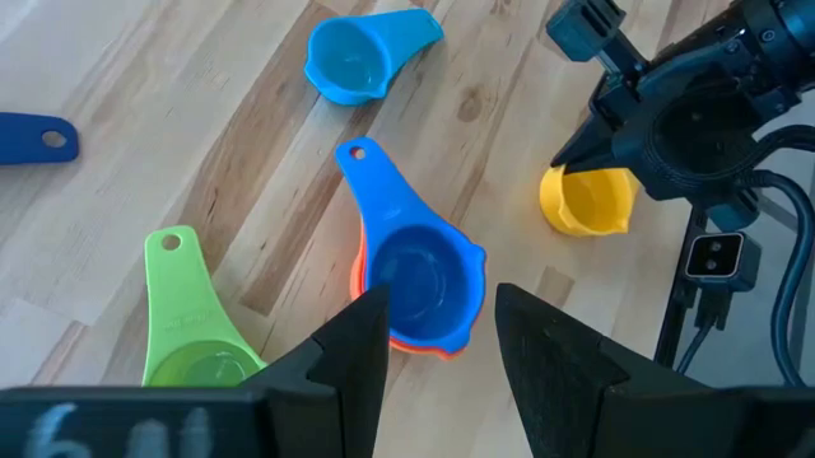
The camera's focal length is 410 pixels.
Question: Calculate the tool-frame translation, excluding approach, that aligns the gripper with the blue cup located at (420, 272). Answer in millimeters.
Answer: left: 4 mm; down: 66 mm

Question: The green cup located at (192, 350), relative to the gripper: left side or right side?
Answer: left

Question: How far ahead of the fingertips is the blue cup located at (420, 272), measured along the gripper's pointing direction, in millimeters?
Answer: 159 mm

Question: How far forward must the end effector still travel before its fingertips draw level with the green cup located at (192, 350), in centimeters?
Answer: 10.2 cm

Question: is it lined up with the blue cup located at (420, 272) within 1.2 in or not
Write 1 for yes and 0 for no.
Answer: 0

